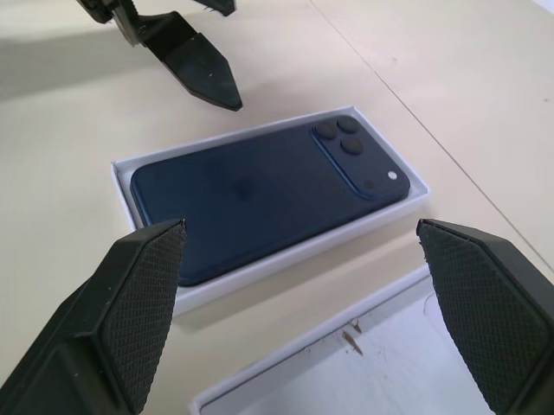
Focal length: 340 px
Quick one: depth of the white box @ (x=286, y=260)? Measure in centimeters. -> About 18.6 cm.
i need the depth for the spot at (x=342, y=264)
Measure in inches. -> About 7.6 in.
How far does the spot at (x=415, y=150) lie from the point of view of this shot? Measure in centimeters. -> About 26.0 cm.
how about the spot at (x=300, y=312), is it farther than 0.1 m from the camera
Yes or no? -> Yes.
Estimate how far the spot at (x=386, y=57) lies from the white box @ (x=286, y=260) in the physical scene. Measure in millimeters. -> About 258 mm.
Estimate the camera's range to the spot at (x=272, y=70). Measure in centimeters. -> About 29.8 cm.
